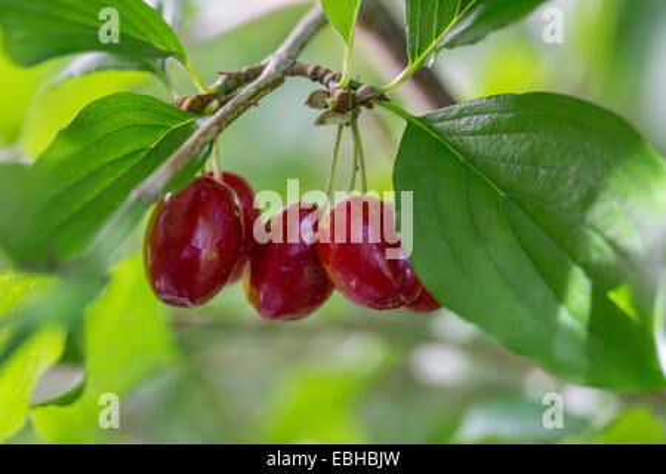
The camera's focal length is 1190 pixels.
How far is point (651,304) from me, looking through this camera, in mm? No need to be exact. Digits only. 155
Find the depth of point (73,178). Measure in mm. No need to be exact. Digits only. 152
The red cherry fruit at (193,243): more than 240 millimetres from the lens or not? nope
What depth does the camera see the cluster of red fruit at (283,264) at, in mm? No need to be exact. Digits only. 168
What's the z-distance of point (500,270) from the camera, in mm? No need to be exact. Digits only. 155
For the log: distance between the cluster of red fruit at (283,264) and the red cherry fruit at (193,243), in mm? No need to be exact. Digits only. 15
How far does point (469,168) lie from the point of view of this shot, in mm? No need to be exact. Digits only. 161
